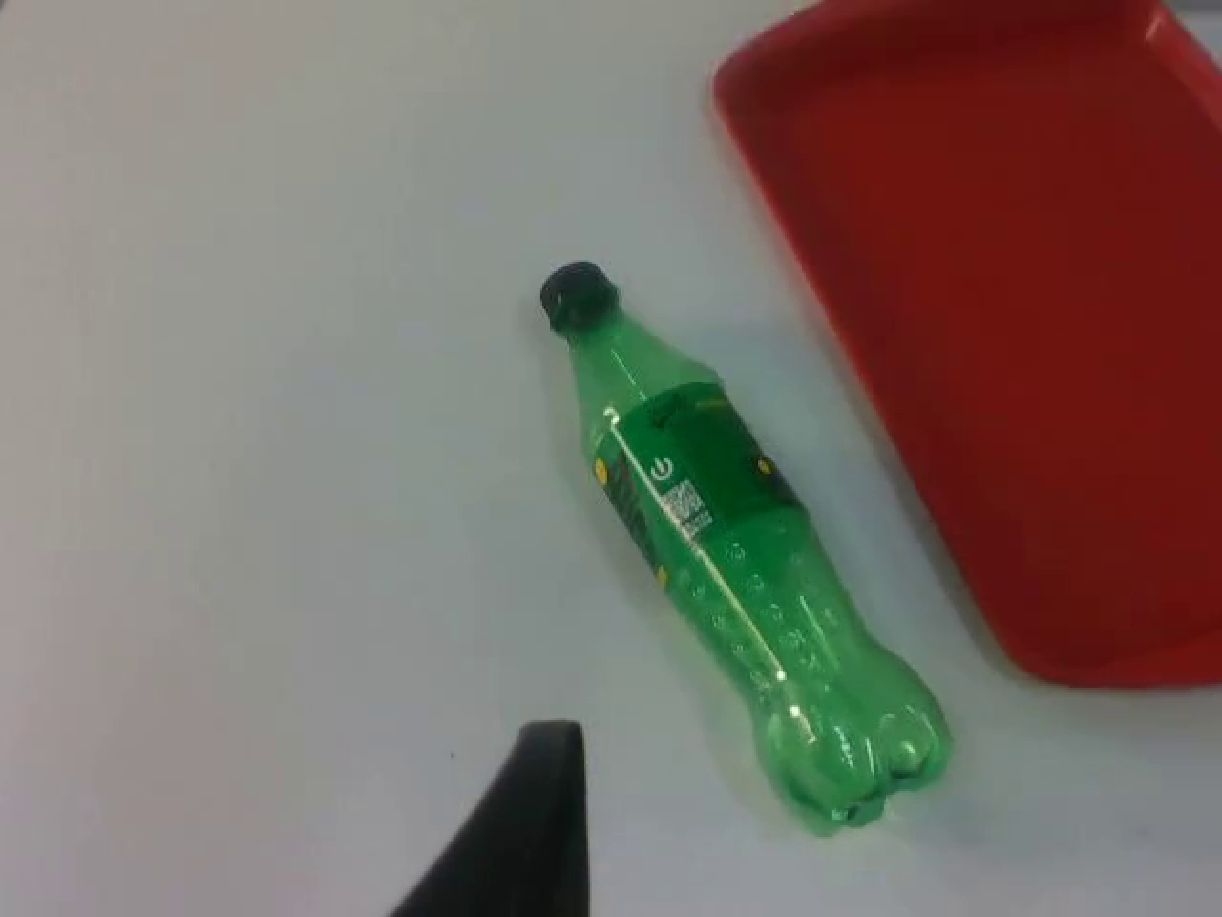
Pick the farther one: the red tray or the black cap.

the red tray

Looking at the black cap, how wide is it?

28mm

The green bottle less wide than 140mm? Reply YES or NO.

YES

